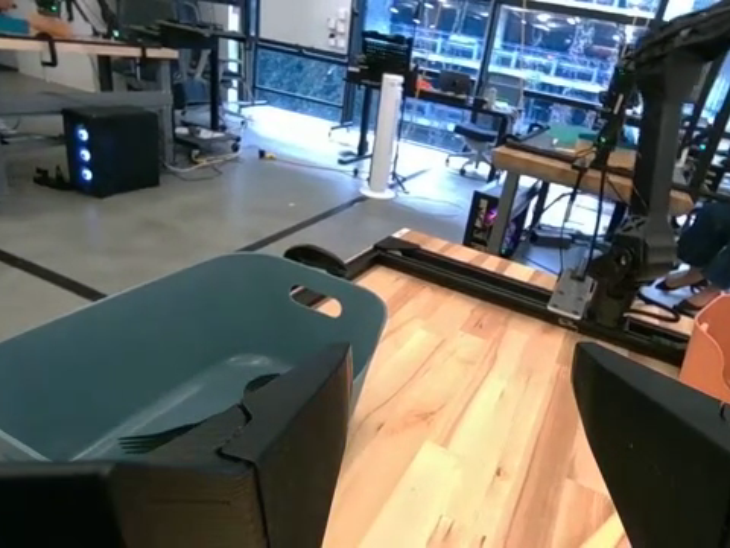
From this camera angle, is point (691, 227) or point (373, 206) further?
point (373, 206)

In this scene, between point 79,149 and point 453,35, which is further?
point 453,35

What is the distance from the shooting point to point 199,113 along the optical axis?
14.874ft

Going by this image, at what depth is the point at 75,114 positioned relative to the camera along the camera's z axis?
286.1 centimetres

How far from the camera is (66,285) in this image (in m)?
2.136

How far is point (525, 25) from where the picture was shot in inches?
155.52

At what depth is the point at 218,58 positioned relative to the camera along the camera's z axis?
13.144 ft

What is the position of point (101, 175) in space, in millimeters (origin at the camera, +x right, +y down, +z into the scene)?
(-1503, -563, 2997)

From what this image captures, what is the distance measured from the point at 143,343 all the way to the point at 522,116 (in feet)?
13.230

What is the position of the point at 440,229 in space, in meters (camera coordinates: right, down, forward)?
(0.512, -0.300, 3.281)

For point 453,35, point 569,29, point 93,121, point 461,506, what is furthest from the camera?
point 453,35

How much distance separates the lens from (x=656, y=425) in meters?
0.070

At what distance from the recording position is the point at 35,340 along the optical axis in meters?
0.350

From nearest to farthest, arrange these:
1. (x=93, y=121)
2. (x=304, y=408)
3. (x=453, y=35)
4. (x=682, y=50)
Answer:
(x=304, y=408) < (x=682, y=50) < (x=93, y=121) < (x=453, y=35)

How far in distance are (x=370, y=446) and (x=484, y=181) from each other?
13.875 ft

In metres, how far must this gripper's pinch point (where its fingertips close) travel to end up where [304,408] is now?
0.045

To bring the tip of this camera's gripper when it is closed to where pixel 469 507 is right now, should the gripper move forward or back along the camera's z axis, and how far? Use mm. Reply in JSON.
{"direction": "forward", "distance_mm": 288}

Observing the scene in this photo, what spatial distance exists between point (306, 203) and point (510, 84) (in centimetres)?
179.5

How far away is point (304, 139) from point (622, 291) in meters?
4.416

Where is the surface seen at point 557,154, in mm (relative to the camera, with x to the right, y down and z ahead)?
(806, -500, 1986)

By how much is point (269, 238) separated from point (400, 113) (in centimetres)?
146.0

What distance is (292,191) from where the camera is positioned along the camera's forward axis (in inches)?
141.98

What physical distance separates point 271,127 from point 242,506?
521.8cm

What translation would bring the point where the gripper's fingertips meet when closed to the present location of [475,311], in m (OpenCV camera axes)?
(0.138, 0.034, 0.590)

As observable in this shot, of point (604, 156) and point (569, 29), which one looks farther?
point (569, 29)

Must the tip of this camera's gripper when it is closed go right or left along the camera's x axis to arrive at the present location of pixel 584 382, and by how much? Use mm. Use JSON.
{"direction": "right", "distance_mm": 22}

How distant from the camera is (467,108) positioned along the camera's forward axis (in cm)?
374.7
